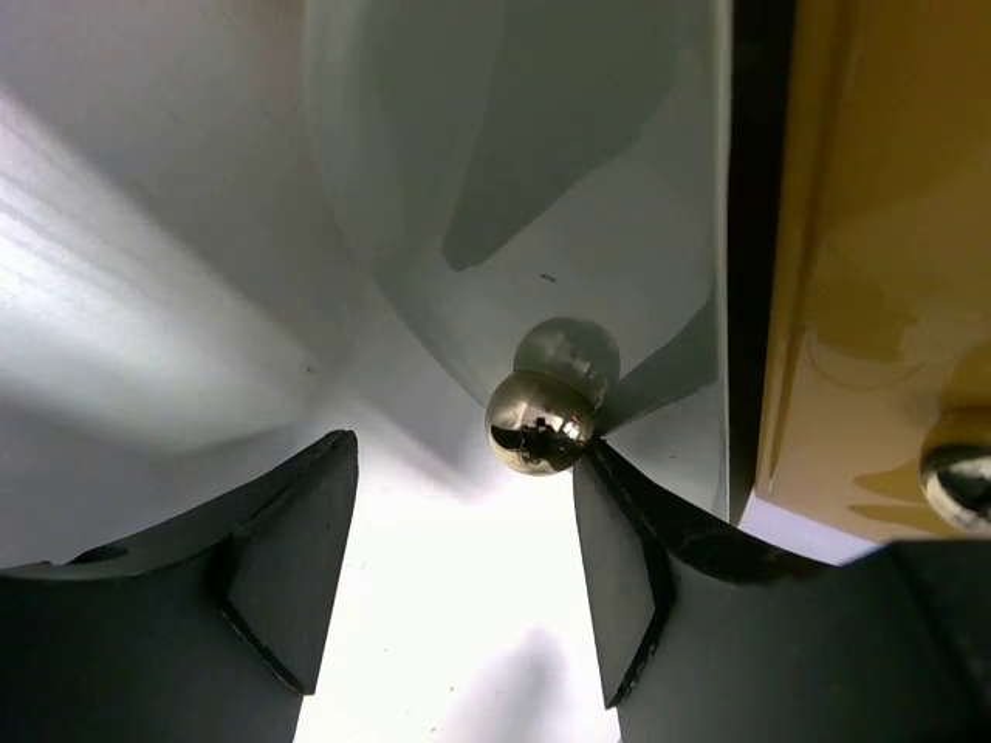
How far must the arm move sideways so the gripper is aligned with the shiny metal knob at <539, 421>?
The side-to-side move that centers the gripper on the shiny metal knob at <539, 421> is 1.7 cm to the right.

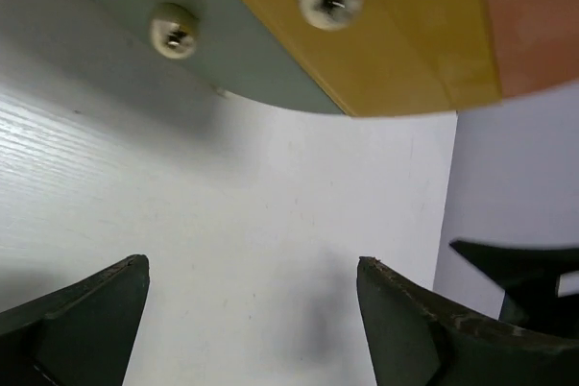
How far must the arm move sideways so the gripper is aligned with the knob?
The side-to-side move that centers the gripper on the knob is 3.4 cm to the left.

